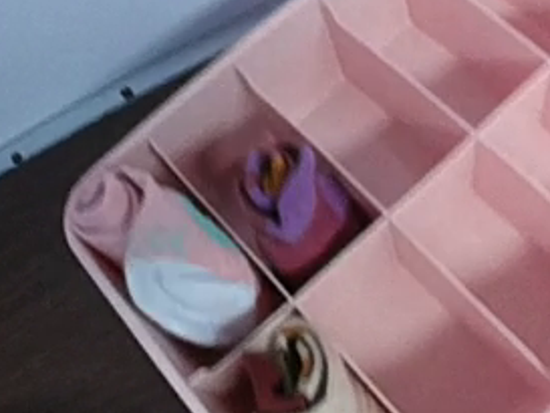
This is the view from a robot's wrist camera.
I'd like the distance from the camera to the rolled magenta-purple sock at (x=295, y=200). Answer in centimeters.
About 29 cm from the camera.

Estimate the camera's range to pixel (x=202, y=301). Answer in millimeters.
It's about 309 mm away.

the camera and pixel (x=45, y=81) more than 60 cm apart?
no

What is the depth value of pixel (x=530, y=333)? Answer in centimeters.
33 cm from the camera.

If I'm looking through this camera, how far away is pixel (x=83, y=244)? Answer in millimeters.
Roughly 325 mm.

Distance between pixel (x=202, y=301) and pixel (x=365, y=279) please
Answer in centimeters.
Best guess: 9 cm.

